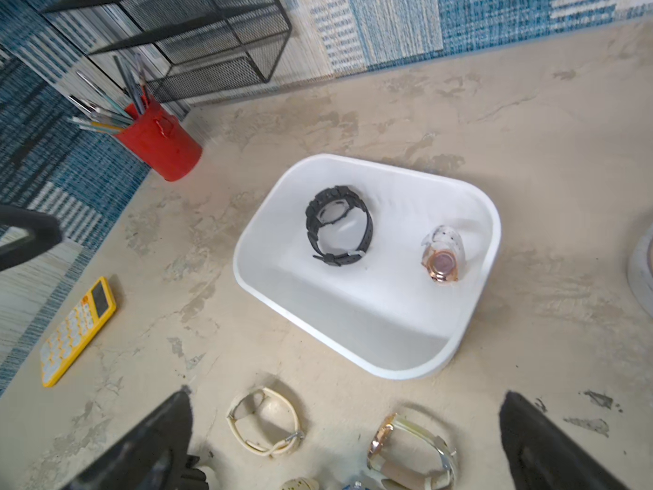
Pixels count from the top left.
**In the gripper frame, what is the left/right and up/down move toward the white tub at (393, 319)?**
It's 44mm right and 115mm down in the gripper's frame.

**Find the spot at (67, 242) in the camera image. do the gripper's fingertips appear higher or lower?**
The gripper's fingertips are lower in the camera image.

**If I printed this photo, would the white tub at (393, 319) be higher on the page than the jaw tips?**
Yes.

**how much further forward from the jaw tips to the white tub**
Something like 177mm.

